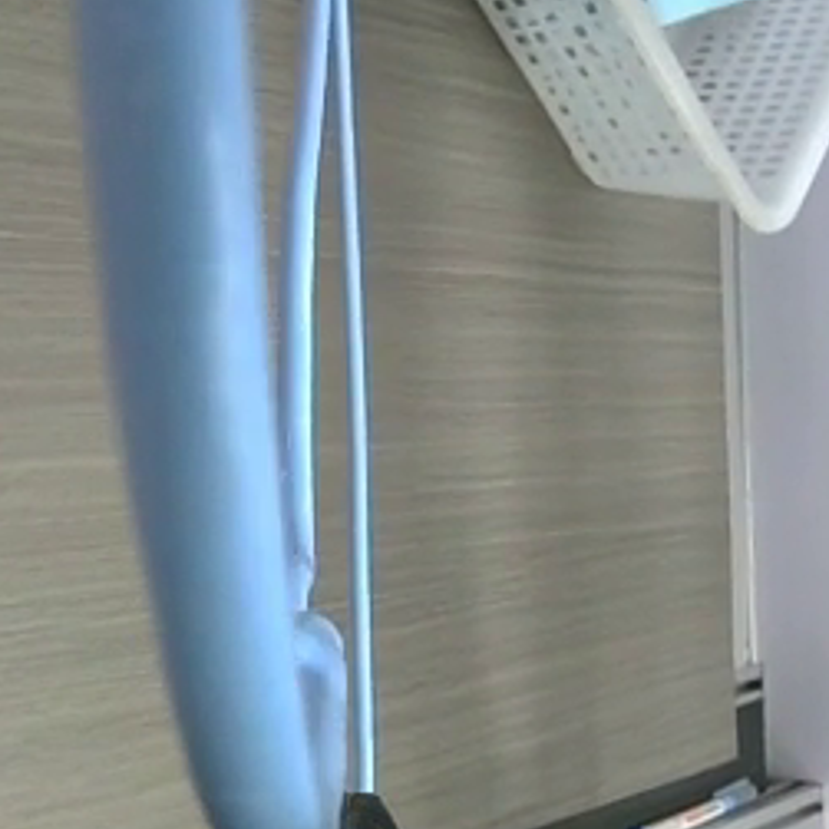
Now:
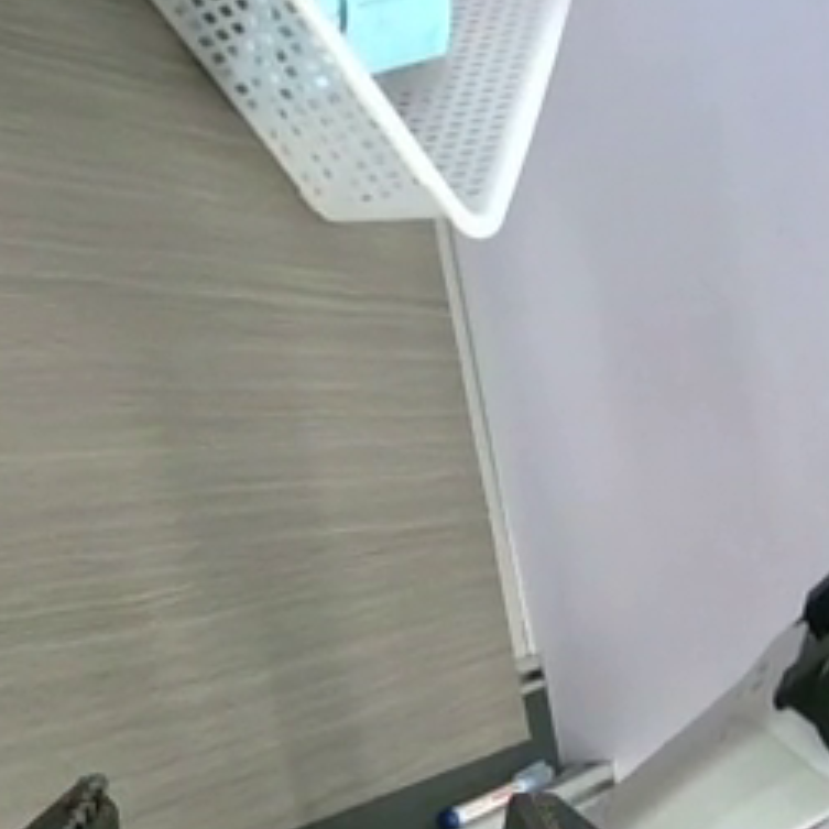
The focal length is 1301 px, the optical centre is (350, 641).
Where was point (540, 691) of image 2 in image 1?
[755, 704]
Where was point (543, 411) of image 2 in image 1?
[808, 399]
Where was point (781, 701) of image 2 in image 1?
moved
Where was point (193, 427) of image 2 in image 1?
[420, 421]
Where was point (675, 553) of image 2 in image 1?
out of view
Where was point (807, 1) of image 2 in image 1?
out of view
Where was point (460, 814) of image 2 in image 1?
out of view
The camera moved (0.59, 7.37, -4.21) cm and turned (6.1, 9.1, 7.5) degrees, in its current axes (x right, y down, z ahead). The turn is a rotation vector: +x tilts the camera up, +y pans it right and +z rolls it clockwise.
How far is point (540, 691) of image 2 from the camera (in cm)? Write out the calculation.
In image 1: (755, 704)
Lens distortion: small
Corrected for the turn = (755, 704) rotated by (-6.1, -9.1, -7.5) degrees = (554, 800)
Disparity in y = 800 − 691 = 109 px
Pixels from centre = 800 − 641 = 159 px
Depth = (focal length × move down − pixels from centre × move ahead) ÷ disparity = (1301 × 7.37 − 159 × (-4.21)) ÷ 109 = (9588.37 − (-669.39)) ÷ 109 = 10257.76 ÷ 109 = 94.1 cm
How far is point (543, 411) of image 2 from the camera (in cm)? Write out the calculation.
In image 1: (808, 399)
Lens distortion: small
Corrected for the turn = (808, 399) rotated by (-6.1, -9.1, -7.5) degrees = (557, 505)
Disparity in y = 505 − 411 = 94 px
Pixels from centre = 505 − 641 = -136 px
Depth = (focal length × move down − pixels from centre × move ahead) ÷ disparity = (1301 × 7.37 − (-136) × (-4.21)) ÷ 94 = (9588.37 − 572.56) ÷ 94 = 9015.81 ÷ 94 = 95.9 cm
